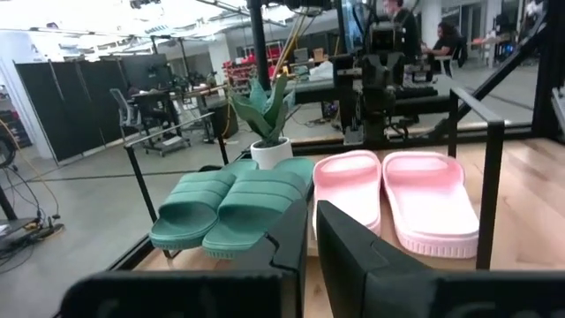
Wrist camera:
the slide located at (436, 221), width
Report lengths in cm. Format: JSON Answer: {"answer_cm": 9.2}
